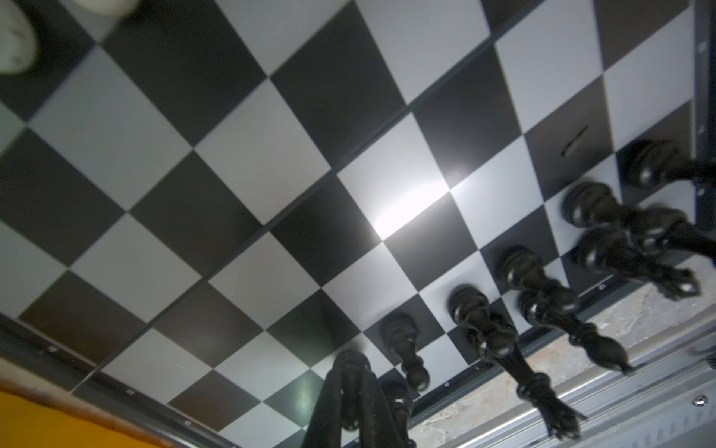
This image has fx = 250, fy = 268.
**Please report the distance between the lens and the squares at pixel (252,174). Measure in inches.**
approximately 2.9 in

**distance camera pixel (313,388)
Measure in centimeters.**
approximately 11.2 cm

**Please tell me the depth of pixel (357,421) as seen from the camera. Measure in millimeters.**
approximately 79 mm

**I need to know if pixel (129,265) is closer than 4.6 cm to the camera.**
nope

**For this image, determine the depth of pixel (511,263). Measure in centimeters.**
approximately 9.6 cm

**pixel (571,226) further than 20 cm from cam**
nope

